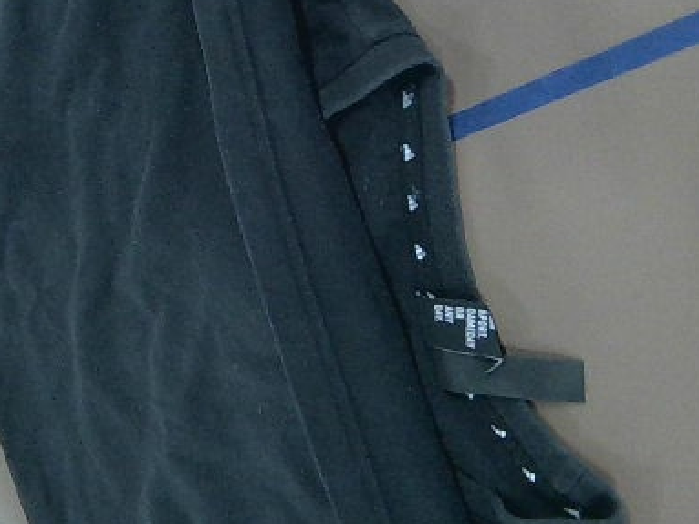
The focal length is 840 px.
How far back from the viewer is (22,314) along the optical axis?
48.2cm

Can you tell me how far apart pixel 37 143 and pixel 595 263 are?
299mm

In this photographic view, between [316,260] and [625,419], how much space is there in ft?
0.43

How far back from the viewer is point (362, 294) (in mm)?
356

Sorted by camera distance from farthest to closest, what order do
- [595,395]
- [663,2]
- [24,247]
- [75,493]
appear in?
[75,493], [24,247], [595,395], [663,2]

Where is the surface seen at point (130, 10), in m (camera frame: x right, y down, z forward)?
(-0.106, -0.122, 0.393)

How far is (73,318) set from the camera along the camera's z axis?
0.46 m

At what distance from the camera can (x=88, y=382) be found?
0.47m

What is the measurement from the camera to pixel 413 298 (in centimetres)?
35.6

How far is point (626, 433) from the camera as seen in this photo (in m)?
0.33

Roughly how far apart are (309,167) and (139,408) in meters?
0.19

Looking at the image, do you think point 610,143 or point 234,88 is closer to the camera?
point 610,143

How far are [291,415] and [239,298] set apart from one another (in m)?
0.06

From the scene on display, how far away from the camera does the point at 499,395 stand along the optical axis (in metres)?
0.34

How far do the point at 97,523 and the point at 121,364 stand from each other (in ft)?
0.37

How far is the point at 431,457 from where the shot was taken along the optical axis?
35.6 cm

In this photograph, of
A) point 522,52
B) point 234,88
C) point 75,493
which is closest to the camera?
point 522,52

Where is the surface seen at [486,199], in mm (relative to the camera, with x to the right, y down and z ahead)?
(52, -24, 326)

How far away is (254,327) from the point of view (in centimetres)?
40.4

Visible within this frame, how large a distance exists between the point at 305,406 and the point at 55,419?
20.8cm

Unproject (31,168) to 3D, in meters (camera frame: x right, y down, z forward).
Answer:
(-0.177, -0.051, 0.454)

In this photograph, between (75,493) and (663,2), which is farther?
(75,493)

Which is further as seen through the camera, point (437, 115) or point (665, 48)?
point (437, 115)
